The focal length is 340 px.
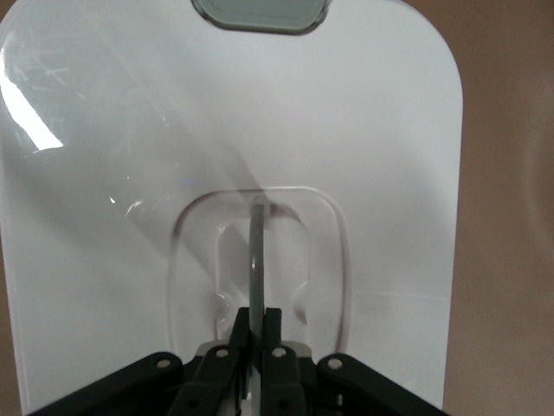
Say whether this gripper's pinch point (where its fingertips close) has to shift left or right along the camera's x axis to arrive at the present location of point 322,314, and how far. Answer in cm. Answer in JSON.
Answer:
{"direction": "right", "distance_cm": 3.3}

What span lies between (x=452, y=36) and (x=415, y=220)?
1.053 feet

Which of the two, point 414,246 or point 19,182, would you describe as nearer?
point 19,182

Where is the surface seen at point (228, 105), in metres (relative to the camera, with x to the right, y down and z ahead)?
(-0.024, -0.049, 0.155)

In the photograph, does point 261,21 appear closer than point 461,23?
Yes

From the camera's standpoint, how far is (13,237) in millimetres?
147

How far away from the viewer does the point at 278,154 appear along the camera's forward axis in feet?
0.537

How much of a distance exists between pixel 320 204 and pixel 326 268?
0.111ft

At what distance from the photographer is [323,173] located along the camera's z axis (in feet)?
0.553

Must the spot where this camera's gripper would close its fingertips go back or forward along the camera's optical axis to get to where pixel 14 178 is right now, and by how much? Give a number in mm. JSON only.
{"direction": "back", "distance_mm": 20}

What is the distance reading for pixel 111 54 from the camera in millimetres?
146

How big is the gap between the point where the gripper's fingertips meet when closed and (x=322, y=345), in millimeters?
39

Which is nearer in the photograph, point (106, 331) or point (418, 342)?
point (106, 331)

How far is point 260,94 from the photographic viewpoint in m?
0.157

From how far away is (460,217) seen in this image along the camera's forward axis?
492mm

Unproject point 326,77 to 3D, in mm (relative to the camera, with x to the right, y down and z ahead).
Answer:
(22, -64, 160)

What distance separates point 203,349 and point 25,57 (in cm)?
14.1

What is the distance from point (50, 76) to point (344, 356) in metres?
0.164

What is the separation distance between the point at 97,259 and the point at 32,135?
61 mm

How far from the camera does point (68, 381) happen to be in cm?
16.7

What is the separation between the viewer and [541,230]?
1.661ft

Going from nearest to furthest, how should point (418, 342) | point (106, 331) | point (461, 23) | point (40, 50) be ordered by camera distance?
point (40, 50) < point (106, 331) < point (418, 342) < point (461, 23)

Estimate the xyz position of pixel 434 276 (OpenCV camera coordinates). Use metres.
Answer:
(0.086, 0.036, 0.185)

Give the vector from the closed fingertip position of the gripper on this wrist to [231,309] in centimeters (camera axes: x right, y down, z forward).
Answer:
(-1.4, -1.4, 0.2)

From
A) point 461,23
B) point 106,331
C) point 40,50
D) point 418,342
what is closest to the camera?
point 40,50

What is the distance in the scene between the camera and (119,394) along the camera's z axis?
0.095 m

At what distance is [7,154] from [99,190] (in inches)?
1.52
